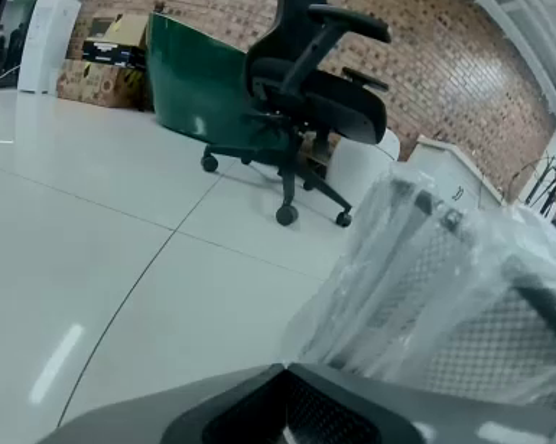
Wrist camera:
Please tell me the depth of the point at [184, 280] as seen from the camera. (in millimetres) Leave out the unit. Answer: 336
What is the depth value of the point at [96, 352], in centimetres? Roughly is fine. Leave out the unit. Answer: 18
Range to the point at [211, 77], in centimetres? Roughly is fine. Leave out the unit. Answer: 110
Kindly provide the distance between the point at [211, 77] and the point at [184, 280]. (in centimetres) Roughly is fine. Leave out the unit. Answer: 119
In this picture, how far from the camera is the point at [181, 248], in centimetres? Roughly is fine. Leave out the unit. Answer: 40
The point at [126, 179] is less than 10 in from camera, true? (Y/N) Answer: N.
